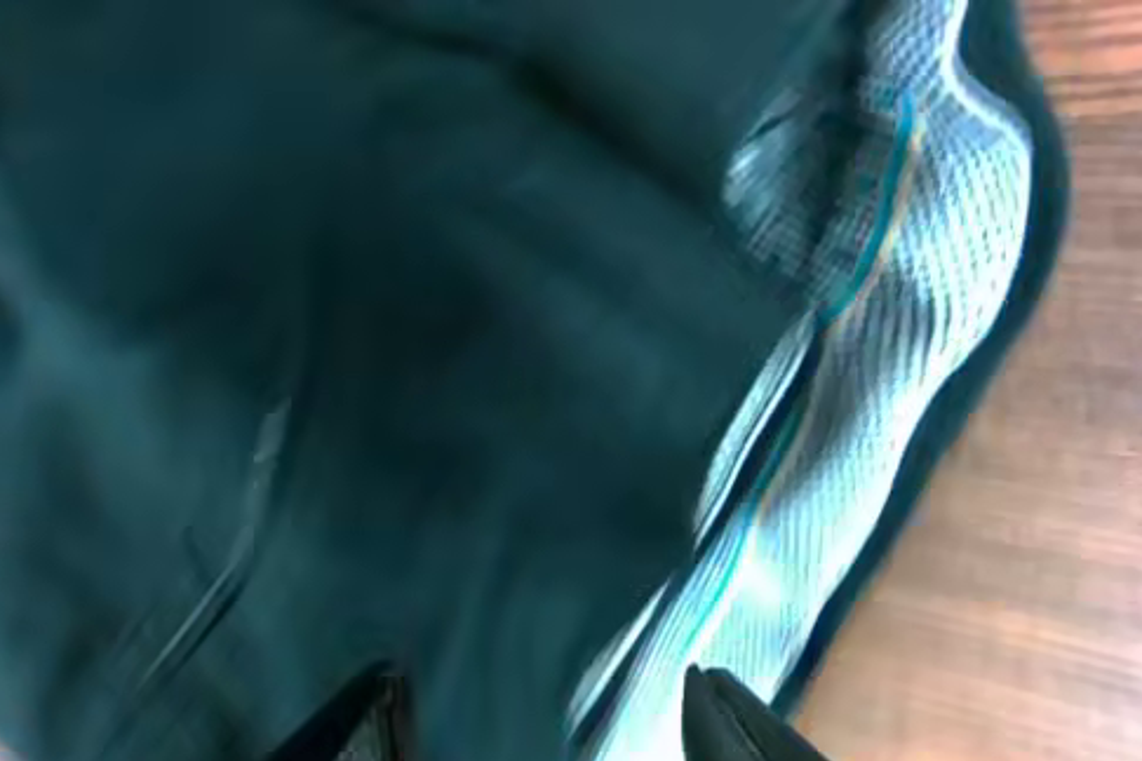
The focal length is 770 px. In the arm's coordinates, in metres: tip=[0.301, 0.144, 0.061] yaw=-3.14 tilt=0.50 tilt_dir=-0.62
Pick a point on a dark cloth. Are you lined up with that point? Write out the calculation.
Dark cloth: at (273, 353)
Spot straight below the gripper: (682, 549)
Error right in the image ≈ -0.111 m
Error up in the image ≈ 0.036 m
Image right, in the arm's axes = (cos(yaw), sin(yaw)) = (cos(-3.14), sin(-3.14)) = (-1.000, -0.002)
Image up, in the arm's axes = (-sin(yaw), cos(yaw)) = (0.002, -1.000)
Move = error right × image right + error up × image up = -0.111 × (-1.000, -0.002) + 0.036 × (0.002, -1.000) = (0.111, -0.036) m
Target = tip + move = (0.301, 0.144) + (0.111, -0.036) = (0.412, 0.108) m
Distance to move = √(0.111² + (-0.036)²) = 0.117 m
Lined up (within 0.02 m)? 0.117 ≥ 0.02, so no
